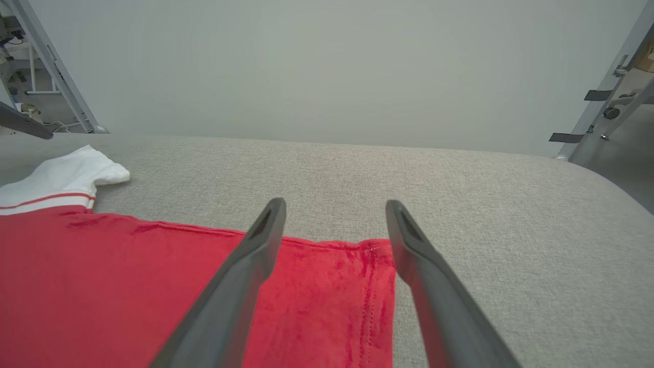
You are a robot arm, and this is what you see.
What's the z-distance of pixel x=421, y=293 from the camera? Answer in a sentence.
Measured from the camera, pixel x=421, y=293 is 3.0 inches away.
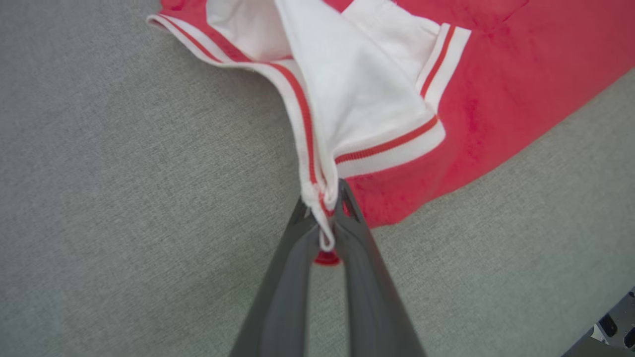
What's the z-distance of pixel x=554, y=200 from the camera? Answer in a sentence.
Measured from the camera, pixel x=554, y=200 is 5.9 inches away.
